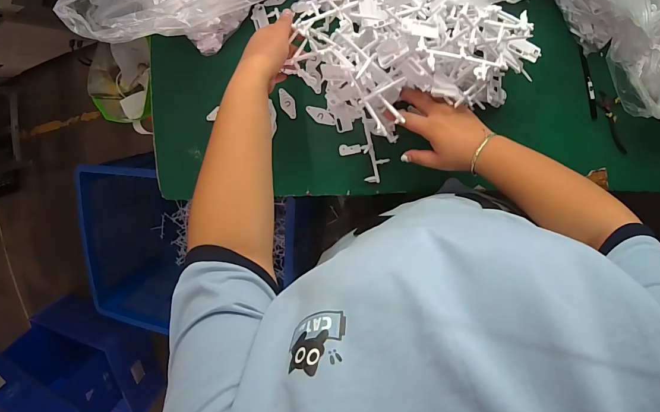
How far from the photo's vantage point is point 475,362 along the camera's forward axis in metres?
0.19

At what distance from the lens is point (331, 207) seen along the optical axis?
4.422 ft

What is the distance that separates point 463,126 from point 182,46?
0.51m

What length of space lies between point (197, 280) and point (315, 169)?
1.102 ft

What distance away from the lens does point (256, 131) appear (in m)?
0.40

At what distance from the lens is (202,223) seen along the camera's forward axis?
1.188ft

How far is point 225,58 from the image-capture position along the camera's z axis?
0.58 meters

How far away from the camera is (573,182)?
1.135 feet

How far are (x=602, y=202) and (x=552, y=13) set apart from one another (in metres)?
0.37

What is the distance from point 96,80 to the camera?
2.413ft

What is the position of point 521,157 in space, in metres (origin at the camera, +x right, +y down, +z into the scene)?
(0.231, -0.058, 0.396)

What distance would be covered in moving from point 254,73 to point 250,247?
199 millimetres

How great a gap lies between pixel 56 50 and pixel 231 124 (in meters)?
1.65

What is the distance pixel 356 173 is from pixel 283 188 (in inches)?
5.18

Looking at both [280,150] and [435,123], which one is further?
[280,150]

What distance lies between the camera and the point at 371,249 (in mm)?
287

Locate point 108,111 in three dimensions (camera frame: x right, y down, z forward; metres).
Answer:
(-0.542, -0.223, 0.750)

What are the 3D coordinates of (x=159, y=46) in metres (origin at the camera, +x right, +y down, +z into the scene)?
(-0.333, -0.302, 0.597)

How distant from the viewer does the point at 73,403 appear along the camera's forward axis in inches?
47.92
